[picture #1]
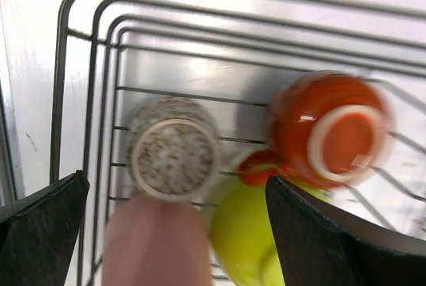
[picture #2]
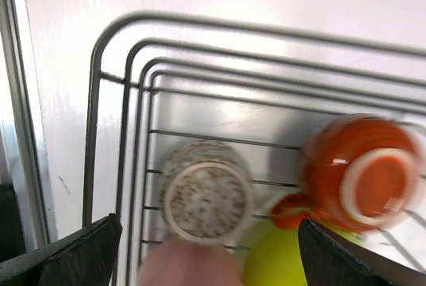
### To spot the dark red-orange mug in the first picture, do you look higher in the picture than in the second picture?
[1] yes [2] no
1

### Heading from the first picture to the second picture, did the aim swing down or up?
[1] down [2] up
2

